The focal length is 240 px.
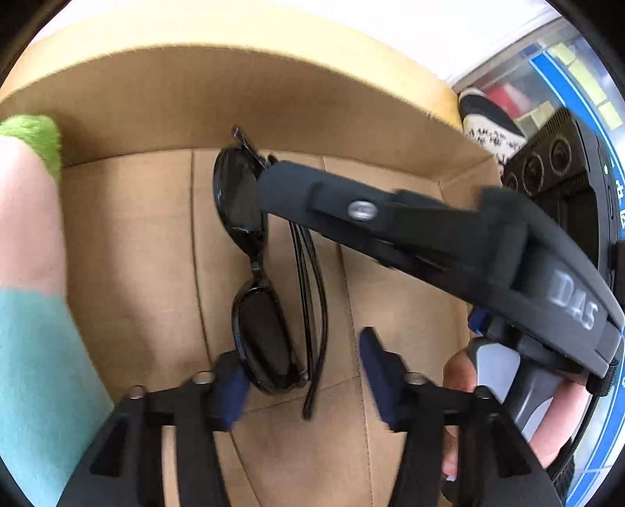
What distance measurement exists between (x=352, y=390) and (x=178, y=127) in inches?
8.11

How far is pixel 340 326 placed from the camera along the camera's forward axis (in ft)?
0.513

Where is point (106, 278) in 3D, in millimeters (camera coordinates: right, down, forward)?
(-113, 5, 98)

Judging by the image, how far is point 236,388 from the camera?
0.086 metres

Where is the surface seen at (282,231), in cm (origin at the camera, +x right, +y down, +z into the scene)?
(-1.7, -2.4, 15.2)

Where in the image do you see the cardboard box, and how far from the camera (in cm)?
(129, 241), 10.8 cm

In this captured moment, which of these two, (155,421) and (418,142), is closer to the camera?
(155,421)

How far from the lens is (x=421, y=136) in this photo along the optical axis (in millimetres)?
161

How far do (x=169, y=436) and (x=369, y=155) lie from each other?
0.253 meters

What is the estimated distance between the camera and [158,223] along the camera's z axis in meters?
0.117

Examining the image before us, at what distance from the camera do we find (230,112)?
113 millimetres

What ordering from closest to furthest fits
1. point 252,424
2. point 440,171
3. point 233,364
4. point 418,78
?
point 233,364, point 252,424, point 440,171, point 418,78

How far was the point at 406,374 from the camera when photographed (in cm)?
8.1

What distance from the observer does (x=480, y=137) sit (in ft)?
1.127

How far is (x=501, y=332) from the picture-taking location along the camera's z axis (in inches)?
3.55

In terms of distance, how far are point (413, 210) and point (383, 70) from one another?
44.1 centimetres

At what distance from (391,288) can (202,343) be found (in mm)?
142

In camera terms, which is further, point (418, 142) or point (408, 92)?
point (408, 92)
